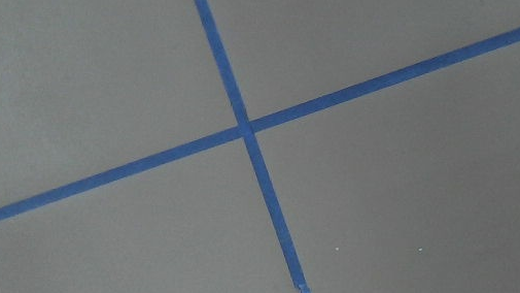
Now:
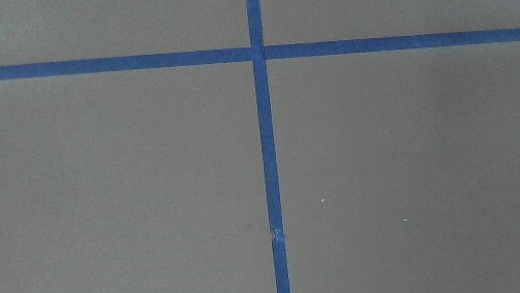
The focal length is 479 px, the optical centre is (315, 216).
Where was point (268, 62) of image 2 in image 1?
[257, 135]
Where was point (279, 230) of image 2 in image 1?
[303, 285]
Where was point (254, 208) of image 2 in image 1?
[276, 270]
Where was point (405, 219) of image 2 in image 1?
[420, 248]
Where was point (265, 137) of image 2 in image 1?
[270, 203]
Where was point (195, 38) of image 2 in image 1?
[187, 130]
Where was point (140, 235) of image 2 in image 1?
out of view
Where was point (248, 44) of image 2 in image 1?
[235, 123]
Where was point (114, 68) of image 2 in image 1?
[125, 175]
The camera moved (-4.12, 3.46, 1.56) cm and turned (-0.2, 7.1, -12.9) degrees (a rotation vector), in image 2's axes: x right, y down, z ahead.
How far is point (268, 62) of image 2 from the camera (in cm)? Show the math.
Match in image 1: (257, 135)
Lens distortion: small
With the camera's turn undone = (257, 135) rotated by (0.2, -7.1, 12.9) degrees = (216, 114)
Parallax in x = 216 - 268 = -52 px
Pixels from centre = 216 - 315 = -99 px
Depth = (focal length · move right - pixels from centre · move ahead) / parallax = (479 · (-4.12) - (-99) · 1.56) / (-52) = (-1973.48 - (-154.44)) / (-52) = -1819.04 / (-52) = 35.0 cm
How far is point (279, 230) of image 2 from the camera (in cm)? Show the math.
Match in image 1: (303, 285)
Lens distortion: small
With the camera's turn undone = (303, 285) rotated by (0.2, -7.1, 12.9) degrees = (228, 273)
Parallax in x = 228 - 279 = -51 px
Pixels from centre = 228 - 315 = -87 px
Depth = (focal length · move right - pixels from centre · move ahead) / parallax = (479 · (-4.12) - (-87) · 1.56) / (-51) = (-1973.48 - (-135.72)) / (-51) = -1837.76 / (-51) = 36.0 cm
